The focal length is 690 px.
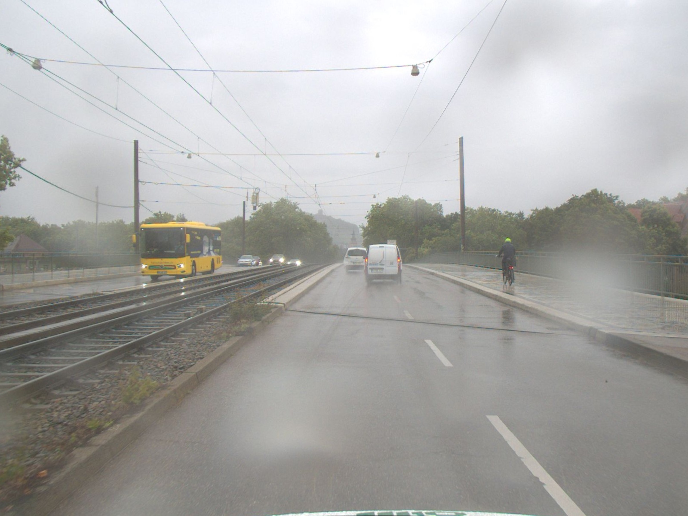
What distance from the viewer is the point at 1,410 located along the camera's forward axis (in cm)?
674

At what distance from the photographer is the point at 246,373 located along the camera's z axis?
9.24 meters

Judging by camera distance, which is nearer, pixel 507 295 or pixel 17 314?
pixel 17 314

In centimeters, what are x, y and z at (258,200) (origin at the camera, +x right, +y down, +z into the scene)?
(-807, -519, 6613)

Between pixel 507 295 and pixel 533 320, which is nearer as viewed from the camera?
pixel 533 320

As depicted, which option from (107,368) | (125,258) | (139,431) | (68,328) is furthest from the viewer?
(125,258)

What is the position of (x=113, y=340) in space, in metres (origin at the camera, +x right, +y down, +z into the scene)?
(-4.19, 1.43, 12.88)

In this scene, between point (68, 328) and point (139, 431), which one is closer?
point (139, 431)

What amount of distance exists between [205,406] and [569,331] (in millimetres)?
9238

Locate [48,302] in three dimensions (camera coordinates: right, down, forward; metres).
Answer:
(-8.70, 1.25, 20.90)

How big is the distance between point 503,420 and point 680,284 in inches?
604

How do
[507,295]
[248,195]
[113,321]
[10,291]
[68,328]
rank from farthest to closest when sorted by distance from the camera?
[248,195] → [10,291] → [507,295] → [113,321] → [68,328]

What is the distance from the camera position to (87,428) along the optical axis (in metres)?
5.79

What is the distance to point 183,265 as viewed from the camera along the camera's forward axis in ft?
132

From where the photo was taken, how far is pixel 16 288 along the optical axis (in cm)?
3269

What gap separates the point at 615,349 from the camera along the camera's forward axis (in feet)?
37.7

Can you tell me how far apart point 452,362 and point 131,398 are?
507 cm

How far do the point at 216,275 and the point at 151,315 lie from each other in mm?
26096

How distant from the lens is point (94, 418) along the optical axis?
6.28 m

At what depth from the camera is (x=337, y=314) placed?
17.8 m

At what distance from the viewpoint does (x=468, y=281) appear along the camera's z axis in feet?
104

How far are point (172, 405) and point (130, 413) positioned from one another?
29.7 inches

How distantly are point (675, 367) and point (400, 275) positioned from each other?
21664 mm
